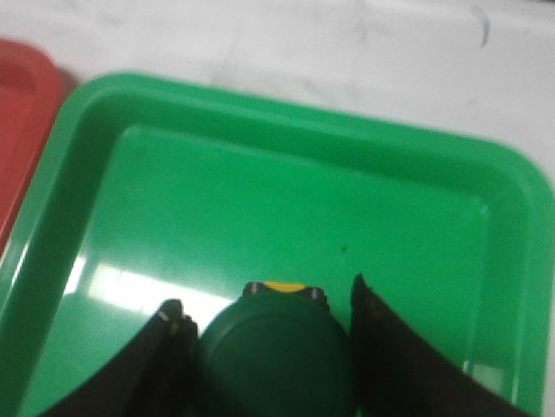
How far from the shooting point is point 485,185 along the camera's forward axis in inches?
10.09

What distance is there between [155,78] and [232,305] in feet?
0.643

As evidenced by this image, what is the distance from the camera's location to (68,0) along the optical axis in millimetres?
315

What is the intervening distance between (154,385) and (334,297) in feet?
0.618

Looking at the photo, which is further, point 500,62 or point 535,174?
point 500,62

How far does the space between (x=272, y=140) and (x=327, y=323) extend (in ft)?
0.598

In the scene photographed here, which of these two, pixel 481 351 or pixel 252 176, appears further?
pixel 252 176

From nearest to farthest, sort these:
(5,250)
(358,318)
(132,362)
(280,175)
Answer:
(132,362) < (358,318) < (5,250) < (280,175)

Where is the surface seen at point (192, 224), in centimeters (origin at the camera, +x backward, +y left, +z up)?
(-27.1, 4.8, -0.9)

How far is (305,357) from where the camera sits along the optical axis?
89mm

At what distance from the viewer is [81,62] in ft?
0.989

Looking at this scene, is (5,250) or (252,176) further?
(252,176)

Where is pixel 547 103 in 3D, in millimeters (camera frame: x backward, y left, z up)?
(-283, -153, 59)

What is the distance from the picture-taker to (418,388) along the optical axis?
73 mm

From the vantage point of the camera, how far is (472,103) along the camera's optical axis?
28.4 centimetres

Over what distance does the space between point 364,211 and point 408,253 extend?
0.104 ft

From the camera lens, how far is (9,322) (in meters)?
0.233

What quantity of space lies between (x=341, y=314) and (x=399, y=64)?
0.150 m

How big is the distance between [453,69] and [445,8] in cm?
4.2

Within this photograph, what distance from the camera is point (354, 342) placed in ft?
0.332

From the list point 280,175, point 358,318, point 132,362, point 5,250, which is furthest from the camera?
point 280,175

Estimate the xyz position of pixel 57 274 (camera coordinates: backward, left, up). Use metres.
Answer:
(-0.257, 0.116, -0.035)

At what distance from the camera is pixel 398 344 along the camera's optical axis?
0.277 feet
